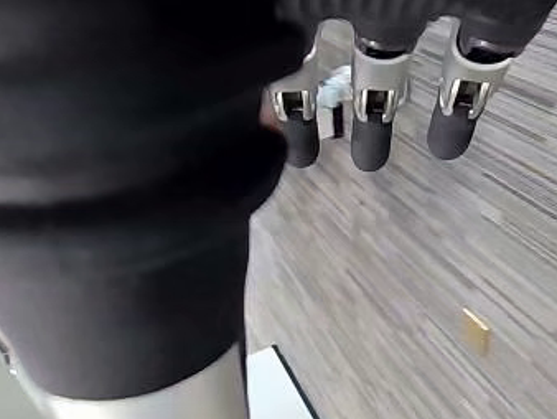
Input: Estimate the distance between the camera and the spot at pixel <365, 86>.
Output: Roughly 14.7 cm from the viewpoint.
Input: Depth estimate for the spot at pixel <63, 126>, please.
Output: The depth is 5.2 cm.
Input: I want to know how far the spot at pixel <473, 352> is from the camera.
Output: Maybe 128.8 cm.
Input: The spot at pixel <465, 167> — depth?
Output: Roughly 110.0 cm.
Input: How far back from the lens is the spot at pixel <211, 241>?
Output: 6.2 cm.
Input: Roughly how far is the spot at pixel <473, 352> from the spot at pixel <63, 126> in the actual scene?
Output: Around 141.3 cm.
